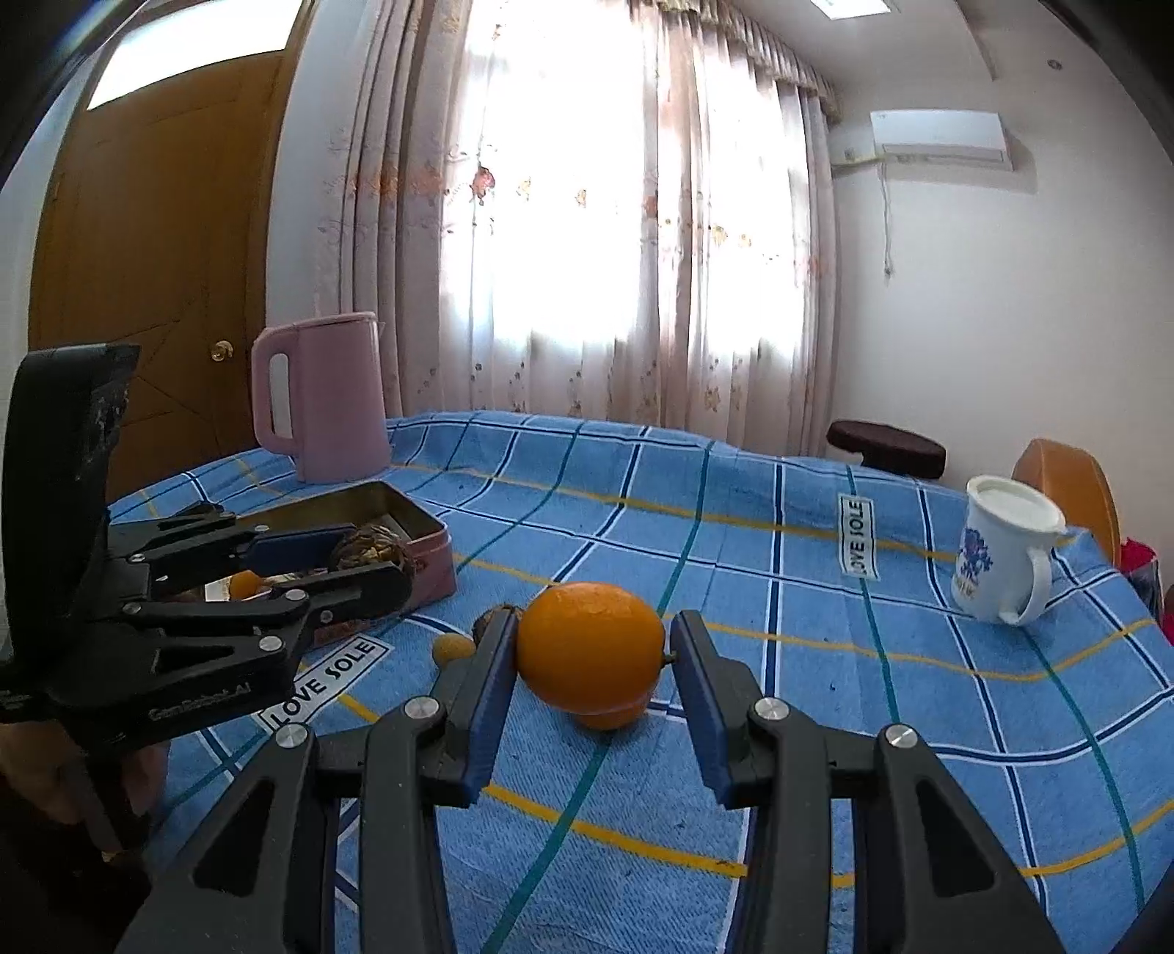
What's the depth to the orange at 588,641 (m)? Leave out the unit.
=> 0.103
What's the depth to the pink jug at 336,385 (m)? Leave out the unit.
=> 0.480
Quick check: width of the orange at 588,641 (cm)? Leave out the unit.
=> 3.8
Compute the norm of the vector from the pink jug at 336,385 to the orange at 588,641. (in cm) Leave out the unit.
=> 52.4
